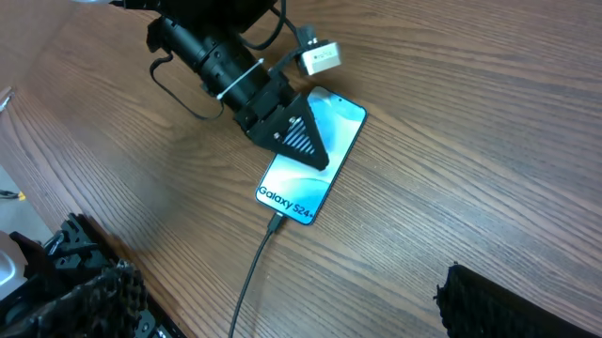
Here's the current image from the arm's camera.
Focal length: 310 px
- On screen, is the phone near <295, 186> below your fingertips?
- No.
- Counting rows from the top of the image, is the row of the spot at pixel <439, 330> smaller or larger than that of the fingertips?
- The row number is larger for the spot at pixel <439, 330>.
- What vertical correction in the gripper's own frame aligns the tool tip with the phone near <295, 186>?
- It's 10.4cm down.
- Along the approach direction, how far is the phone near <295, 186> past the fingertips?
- About 25.7cm, forward only.
